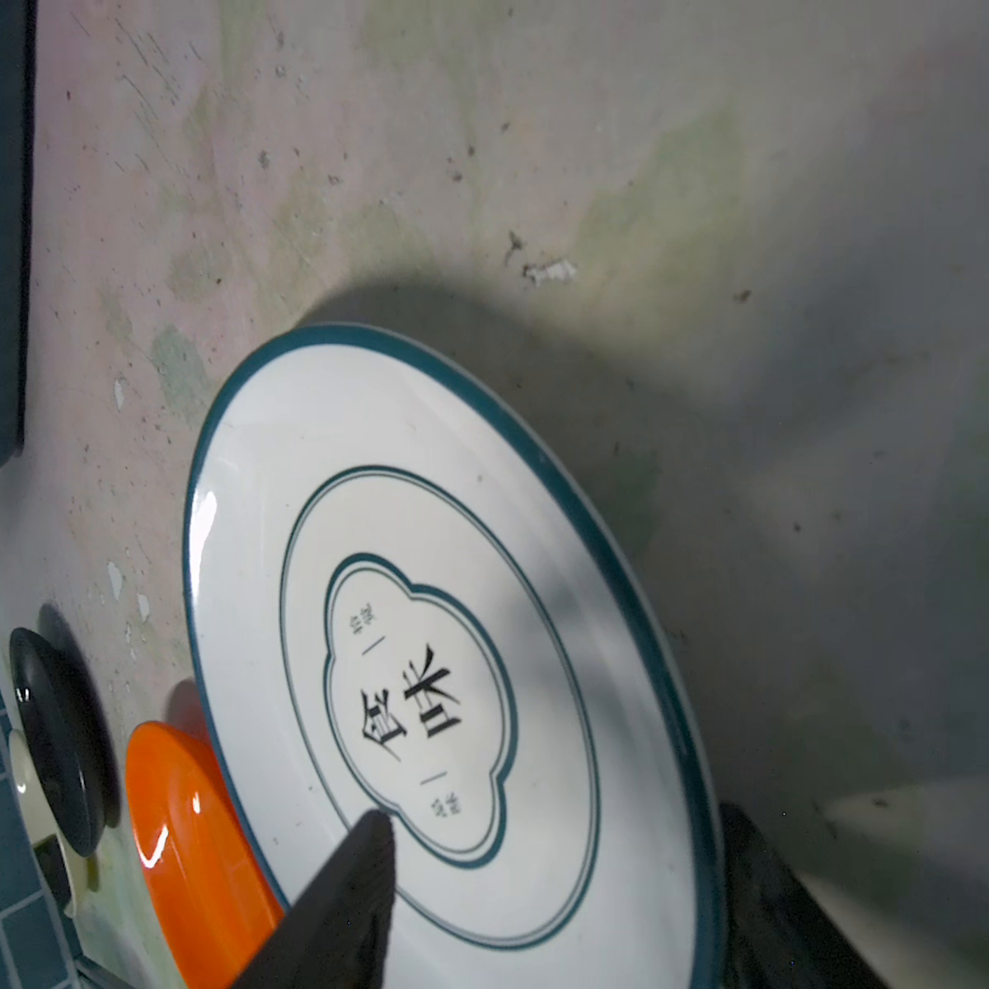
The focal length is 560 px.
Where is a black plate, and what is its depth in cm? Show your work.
Pixel: (75, 719)
Opposite edges: (39, 635), (93, 851)
Size in the image = √((93 - 39)² + (851 - 635)²) = 223 px
Real size ≈ 13.8 cm
Depth = focal length × real size / size in the image = 560 × 13.8 / 223 = 34.7 cm
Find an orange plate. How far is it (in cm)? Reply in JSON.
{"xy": [217, 911], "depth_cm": 26.7}
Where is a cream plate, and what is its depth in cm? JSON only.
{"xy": [432, 661], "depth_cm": 12.8}
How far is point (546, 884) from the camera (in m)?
0.115
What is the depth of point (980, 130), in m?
0.066
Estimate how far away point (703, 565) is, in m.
0.095
